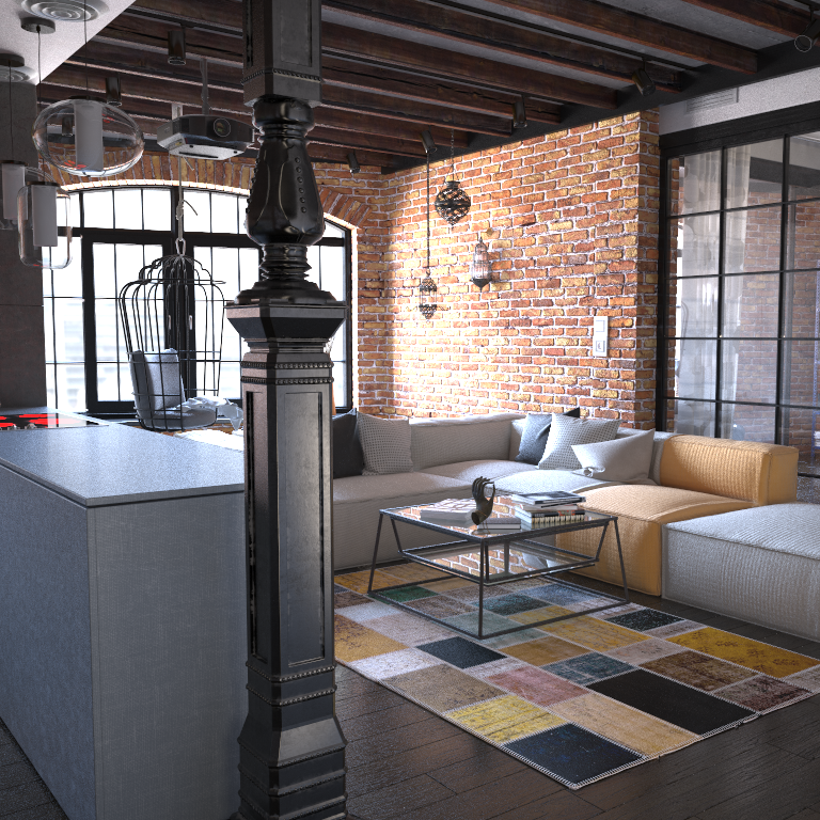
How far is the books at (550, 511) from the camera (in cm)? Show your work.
Edges: (516, 512), (584, 510)
Physical size ≈ 29.9 cm
Size in pixels = √((584 - 516)² + (512 - 510)²) = 68 px
Focal length ≈ 950 px
Depth = focal length · physical size / size in pixels = 950 · 29.9 / 68 = 417.7 cm
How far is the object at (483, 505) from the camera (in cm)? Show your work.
Edges: (483, 476), (482, 528)
Physical size ≈ 20.8 cm
Size in pixels = √((483 - 482)² + (528 - 476)²) = 52 px
Depth = focal length · physical size / size in pixels = 950 · 20.8 / 52 = 380.0 cm
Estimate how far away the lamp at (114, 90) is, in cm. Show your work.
Edges: (113, 73), (113, 105)
Physical size ≈ 18.2 cm
Size in pixels = 105 - 73 = 32 px
Depth = focal length · physical size / size in pixels = 950 · 18.2 / 32 = 540.3 cm
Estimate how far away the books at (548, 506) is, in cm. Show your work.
Edges: (511, 504), (581, 506)
Physical size ≈ 30.4 cm
Size in pixels = √((581 - 511)² + (506 - 504)²) = 70 px
Depth = focal length · physical size / size in pixels = 950 · 30.4 / 70 = 412.6 cm
